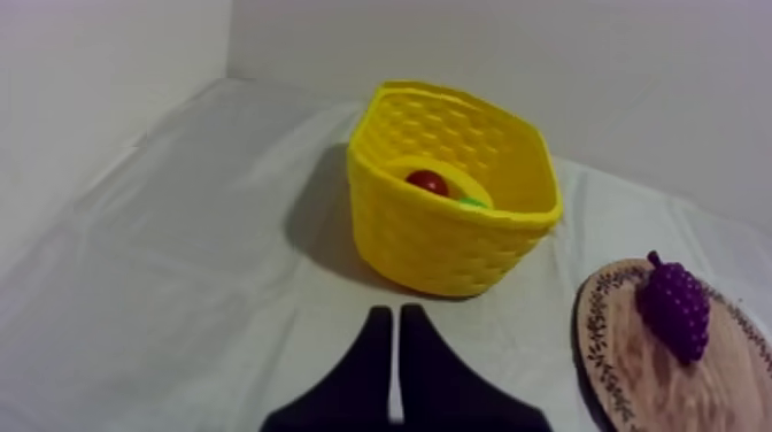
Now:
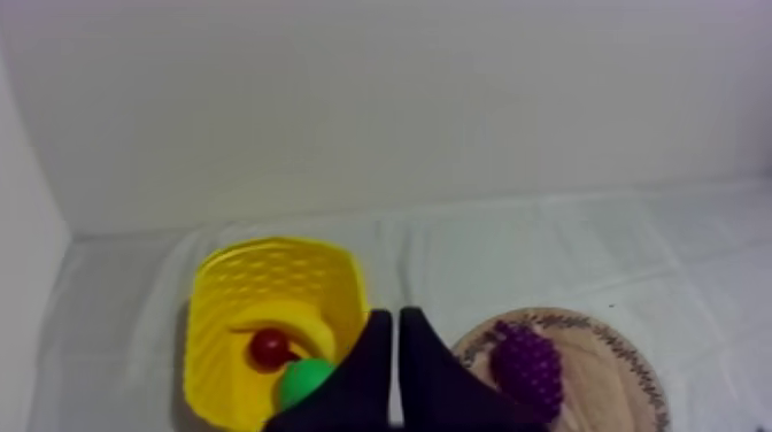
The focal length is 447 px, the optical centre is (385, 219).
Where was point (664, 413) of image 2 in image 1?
out of view
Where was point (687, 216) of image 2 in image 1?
out of view
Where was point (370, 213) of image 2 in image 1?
hidden
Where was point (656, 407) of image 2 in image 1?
out of view
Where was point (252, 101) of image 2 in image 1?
out of view
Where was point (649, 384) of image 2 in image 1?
out of view
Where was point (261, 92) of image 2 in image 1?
out of view
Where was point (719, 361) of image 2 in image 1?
out of view
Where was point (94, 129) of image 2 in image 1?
out of view
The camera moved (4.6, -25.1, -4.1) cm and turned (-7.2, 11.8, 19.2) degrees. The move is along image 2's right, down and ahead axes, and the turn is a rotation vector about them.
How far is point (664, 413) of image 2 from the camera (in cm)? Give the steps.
Same point in image 1: out of view, so can't triangulate
Depth by eye ≈ 44.4 cm
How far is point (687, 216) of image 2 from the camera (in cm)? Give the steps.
Same point in image 1: out of view, so can't triangulate
Depth by eye ≈ 70.4 cm
